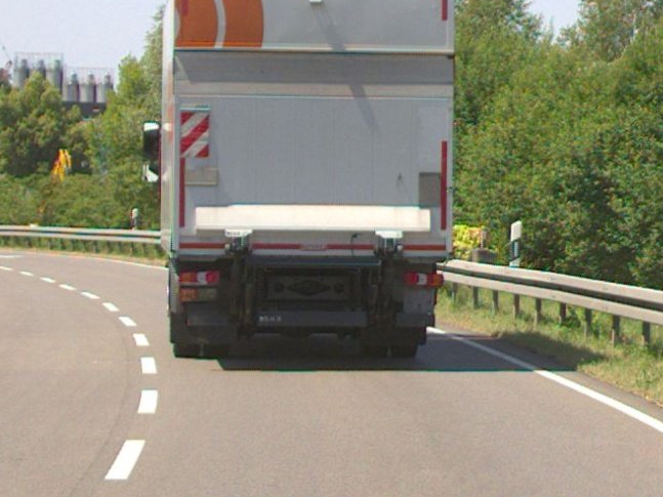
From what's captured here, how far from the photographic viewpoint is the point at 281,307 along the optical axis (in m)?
31.3

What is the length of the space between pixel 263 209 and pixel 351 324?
1.27m

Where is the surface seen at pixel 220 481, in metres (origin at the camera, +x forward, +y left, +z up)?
(19.81, 0.62, -1.30)

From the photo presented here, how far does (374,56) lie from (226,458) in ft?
32.7

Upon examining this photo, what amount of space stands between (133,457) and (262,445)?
1.34 m

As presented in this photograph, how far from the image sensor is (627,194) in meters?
77.4

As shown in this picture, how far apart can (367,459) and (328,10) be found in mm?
9975

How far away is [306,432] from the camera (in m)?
23.9

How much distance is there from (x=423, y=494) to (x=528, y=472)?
1724 millimetres

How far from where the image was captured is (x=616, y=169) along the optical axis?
77.3 m

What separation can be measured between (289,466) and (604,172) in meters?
56.6

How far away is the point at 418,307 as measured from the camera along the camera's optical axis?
103 ft

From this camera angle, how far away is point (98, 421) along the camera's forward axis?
24693 mm

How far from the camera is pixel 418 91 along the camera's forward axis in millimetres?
31000

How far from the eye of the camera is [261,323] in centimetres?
3125

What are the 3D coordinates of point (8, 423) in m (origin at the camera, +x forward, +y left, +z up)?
(24.80, 2.26, -1.22)

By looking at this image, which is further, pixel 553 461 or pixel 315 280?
pixel 315 280

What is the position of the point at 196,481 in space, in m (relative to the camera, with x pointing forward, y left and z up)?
(19.80, 0.76, -1.30)

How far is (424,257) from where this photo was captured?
102ft
